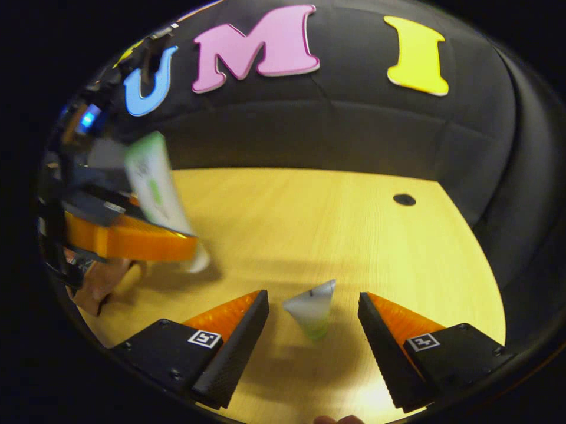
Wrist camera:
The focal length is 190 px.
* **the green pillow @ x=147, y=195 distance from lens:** not in frame
* **counter pixel:** x=312, y=224
* **proximity winner the point at x=289, y=224 vs the point at x=222, y=125:** the point at x=289, y=224
